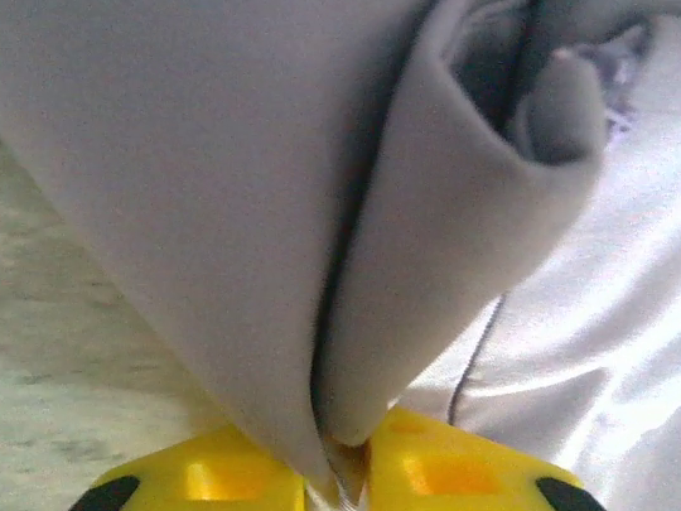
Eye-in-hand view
**From where this photo was taken, how far away is the lavender skirt seen at (199, 154), in meters?**
~0.059 m

**What's the camera's distance to the point at (431, 4), in meters?**
~0.061 m

**Let me know the depth of the point at (520, 309). Use meters.**
~0.089 m

